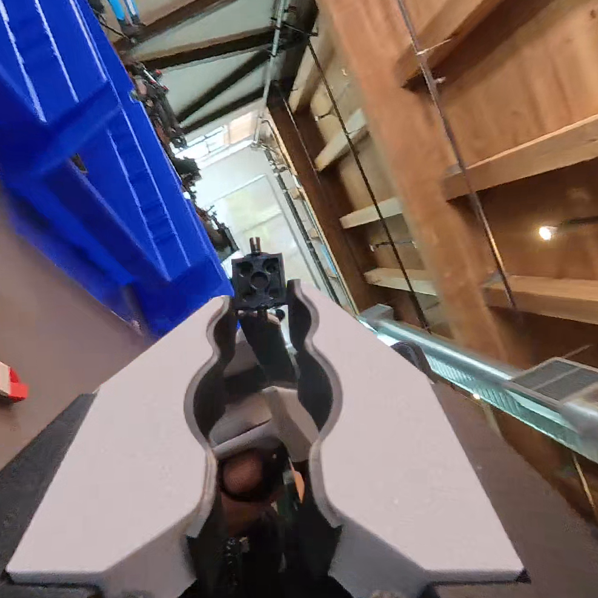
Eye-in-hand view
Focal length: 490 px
what depth is the point at (x=546, y=397) at
Tell me briefly.
3.507 meters, roughly.
Estimate the distance that separates the point at (x=137, y=176) and the point at (x=13, y=503). Tell me briefly.
Estimated: 0.555 meters.
what depth is the point at (x=129, y=247) at
Tell me briefly.
0.438 meters or so.
Please verify whether the lens is less than 0.24 meters from the point at (x=167, y=247). Yes or no?
No
How much is the distance from the point at (x=546, y=397) to the point at (x=257, y=457)? Tell me briefly.
Looks like 3.743 meters.
